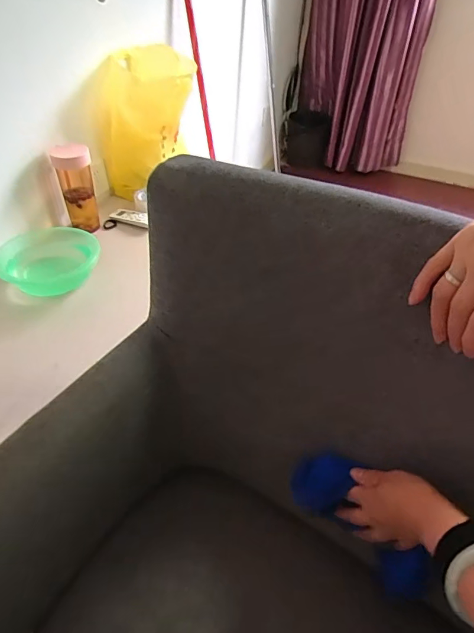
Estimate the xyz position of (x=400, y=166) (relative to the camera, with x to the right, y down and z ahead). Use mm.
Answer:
(995, -913, 2547)

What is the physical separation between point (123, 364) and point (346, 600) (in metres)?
0.396

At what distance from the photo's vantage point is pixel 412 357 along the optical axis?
15.34 inches

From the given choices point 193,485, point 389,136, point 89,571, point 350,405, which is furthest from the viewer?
point 389,136

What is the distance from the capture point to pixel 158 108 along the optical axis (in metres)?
1.059

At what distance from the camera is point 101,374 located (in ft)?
1.539

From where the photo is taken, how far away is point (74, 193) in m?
1.007

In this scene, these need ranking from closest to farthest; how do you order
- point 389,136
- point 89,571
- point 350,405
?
point 350,405
point 89,571
point 389,136

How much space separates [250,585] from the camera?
53.6 centimetres

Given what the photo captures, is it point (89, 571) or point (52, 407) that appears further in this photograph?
point (89, 571)

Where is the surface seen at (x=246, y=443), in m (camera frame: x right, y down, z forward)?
(0.012, 0.168, 0.553)

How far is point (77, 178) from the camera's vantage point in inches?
40.80

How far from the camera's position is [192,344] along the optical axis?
503mm

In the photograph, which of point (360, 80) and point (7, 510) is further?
point (360, 80)

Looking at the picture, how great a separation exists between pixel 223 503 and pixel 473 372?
0.404 meters

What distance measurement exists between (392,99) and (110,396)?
2436 millimetres

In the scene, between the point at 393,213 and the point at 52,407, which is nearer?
the point at 393,213

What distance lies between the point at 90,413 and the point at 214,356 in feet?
0.500

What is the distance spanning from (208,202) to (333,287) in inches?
5.66

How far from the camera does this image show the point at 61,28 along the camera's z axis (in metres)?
1.452

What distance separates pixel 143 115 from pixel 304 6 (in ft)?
4.933

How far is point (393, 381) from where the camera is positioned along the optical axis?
41.4cm

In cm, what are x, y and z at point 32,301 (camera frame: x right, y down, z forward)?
(-41.9, -3.1, 85.9)
